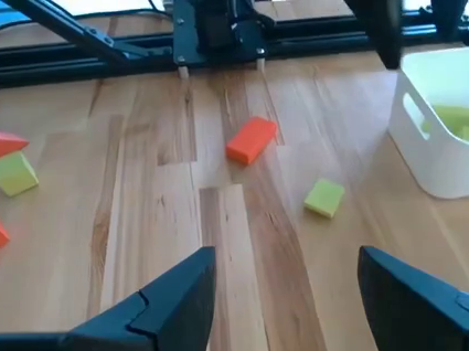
Which should a helper touch first if told to work through the objects from left to right in this photo, the yellow-green block near (11, 169) or the red block near (252, 139)?
(1) the red block (2) the yellow-green block

2

From the camera's view, does putting your hand on the right side of the yellow-green block near (11, 169) and pushing move the yellow-green block near (11, 169) toward the red block near (252, 139)?
(1) yes (2) no

2

Without any mirroring error, which side of the gripper does the light green block near (322, 200) show up on in the camera image, right or left?
(1) right (2) left

1

If the image is revealed gradually from the bottom up, which of the red block near (252, 139) or the light green block near (322, 200) appears last?
(1) the light green block (2) the red block

2

